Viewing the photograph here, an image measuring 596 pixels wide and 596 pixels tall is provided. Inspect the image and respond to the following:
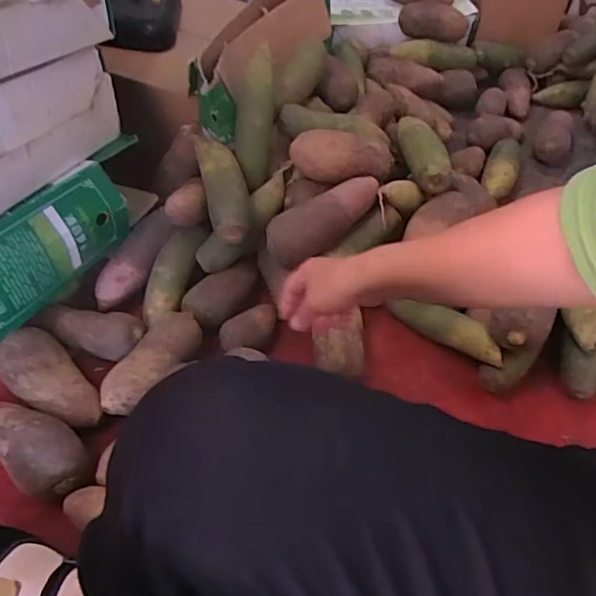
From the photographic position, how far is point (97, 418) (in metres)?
0.697

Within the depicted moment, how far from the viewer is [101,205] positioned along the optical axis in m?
0.764

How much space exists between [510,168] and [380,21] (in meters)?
0.468

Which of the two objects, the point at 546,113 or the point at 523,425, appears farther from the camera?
the point at 546,113

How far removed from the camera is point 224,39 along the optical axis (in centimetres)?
88.8

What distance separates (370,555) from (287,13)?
986 millimetres

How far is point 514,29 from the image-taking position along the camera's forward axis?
128.5 centimetres

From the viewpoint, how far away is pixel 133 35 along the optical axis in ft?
3.197

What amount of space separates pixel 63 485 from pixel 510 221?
552 millimetres

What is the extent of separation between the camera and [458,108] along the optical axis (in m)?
1.178

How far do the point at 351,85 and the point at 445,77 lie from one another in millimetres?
305

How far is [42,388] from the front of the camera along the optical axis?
684mm

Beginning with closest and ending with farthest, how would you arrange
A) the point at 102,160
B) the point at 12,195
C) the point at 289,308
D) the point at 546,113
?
the point at 289,308
the point at 12,195
the point at 102,160
the point at 546,113

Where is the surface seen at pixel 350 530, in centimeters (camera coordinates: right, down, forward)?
(2.3, 10.3, 23.8)

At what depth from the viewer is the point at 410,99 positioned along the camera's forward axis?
1.029 m

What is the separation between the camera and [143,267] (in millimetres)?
820

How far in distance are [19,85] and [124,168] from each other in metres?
0.326

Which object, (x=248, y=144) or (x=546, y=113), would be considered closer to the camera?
(x=248, y=144)

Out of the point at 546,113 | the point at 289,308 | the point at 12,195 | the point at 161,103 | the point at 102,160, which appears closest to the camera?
the point at 289,308

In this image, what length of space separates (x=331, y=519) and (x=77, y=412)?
54.4cm

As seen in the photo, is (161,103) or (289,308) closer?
(289,308)

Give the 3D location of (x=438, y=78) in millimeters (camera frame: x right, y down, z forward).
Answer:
(298, -466, 1148)

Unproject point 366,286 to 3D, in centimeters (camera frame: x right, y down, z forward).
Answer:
(6.2, -1.0, 48.5)
